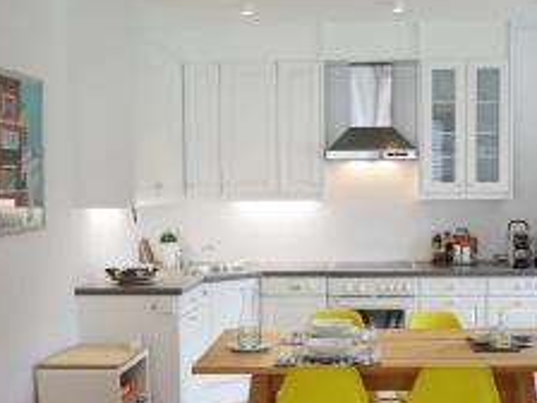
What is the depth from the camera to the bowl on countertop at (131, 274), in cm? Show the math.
Opposite edges: (105, 274), (157, 272)
Actual size across the line of sight: about 31.0 cm
Apparent size = sqrt((157 - 105)^2 + (274 - 272)^2) = 52 px
Focal length: about 790 px
Distance = focal length * actual size / apparent size = 790 * 31.0 / 52 = 471.0 cm
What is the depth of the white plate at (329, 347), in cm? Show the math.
Opposite edges: (303, 347), (357, 347)
Actual size across the line of sight: about 22.9 cm
Apparent size = 357 - 303 = 54 px
Distance = focal length * actual size / apparent size = 790 * 22.9 / 54 = 335.0 cm
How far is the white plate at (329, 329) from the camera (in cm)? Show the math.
Opposite edges: (306, 329), (360, 329)
Actual size across the line of sight: about 24.0 cm
Apparent size = 360 - 306 = 54 px
Distance = focal length * actual size / apparent size = 790 * 24.0 / 54 = 351.1 cm
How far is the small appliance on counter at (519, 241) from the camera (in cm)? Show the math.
Opposite edges: (519, 219), (520, 268)
Actual size across the line of sight: about 35.2 cm
Apparent size = sqrt((520 - 519)^2 + (268 - 219)^2) = 49 px
Distance = focal length * actual size / apparent size = 790 * 35.2 / 49 = 567.5 cm
